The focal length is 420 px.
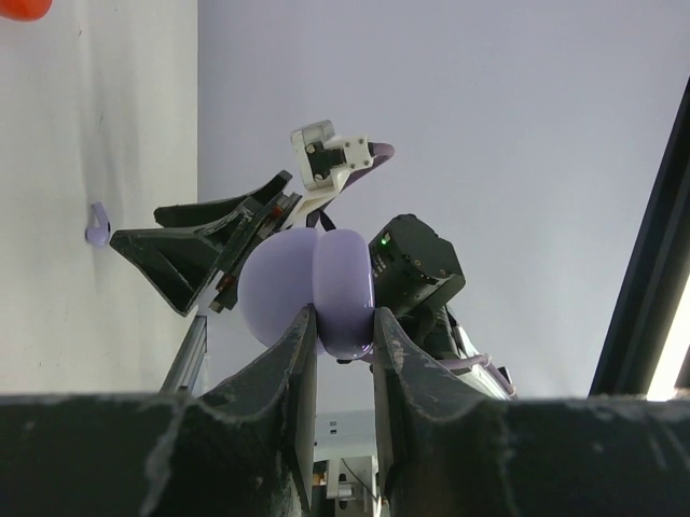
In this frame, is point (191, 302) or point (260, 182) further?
point (260, 182)

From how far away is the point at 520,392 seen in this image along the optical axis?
1.003 m

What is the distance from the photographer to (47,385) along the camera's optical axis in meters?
0.246

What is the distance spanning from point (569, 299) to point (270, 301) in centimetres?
95.2

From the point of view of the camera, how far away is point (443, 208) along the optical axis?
2.712ft

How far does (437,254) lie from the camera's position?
290mm

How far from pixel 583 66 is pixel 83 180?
85.5cm

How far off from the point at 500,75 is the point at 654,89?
13.10 inches

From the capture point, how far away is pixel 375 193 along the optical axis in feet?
2.605

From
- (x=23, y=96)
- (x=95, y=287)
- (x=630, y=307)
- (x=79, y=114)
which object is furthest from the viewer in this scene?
(x=630, y=307)

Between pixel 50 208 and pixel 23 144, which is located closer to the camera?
pixel 23 144

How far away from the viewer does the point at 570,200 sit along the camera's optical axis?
0.867 m

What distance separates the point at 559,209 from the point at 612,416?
93.7cm

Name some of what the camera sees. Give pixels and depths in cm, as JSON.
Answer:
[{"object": "purple case", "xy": [318, 289], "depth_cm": 13.3}]

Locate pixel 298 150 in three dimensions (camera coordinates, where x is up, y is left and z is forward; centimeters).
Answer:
(7.0, 3.5, 27.4)

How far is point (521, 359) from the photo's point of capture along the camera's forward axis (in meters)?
0.973

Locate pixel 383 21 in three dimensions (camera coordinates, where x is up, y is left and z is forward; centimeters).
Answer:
(39.9, -5.3, 70.3)

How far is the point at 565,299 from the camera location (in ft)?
3.092
